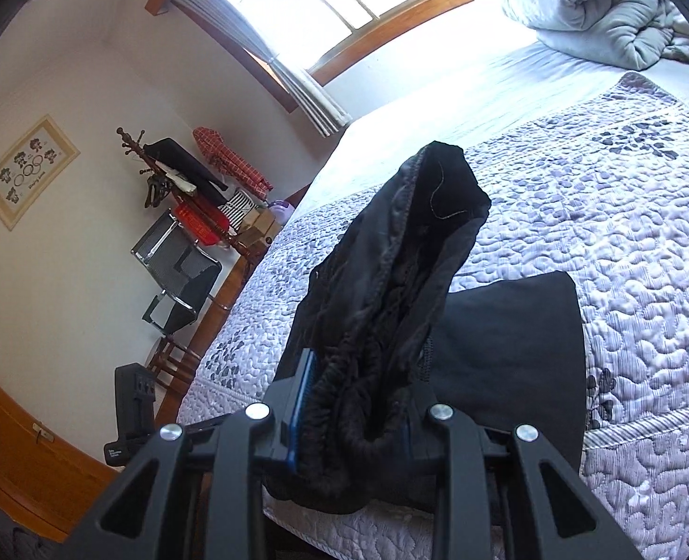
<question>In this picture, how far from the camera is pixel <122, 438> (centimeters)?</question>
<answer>19.5 centimeters</answer>
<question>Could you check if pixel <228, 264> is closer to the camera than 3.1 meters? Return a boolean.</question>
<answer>true</answer>
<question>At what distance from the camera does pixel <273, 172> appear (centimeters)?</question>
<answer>252.0 centimeters</answer>
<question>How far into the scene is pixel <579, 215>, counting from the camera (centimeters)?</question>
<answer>25.9 centimeters</answer>
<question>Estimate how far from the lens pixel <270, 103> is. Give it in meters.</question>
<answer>1.984 meters</answer>
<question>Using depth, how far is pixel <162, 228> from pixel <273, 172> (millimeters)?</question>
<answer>1338 millimeters</answer>
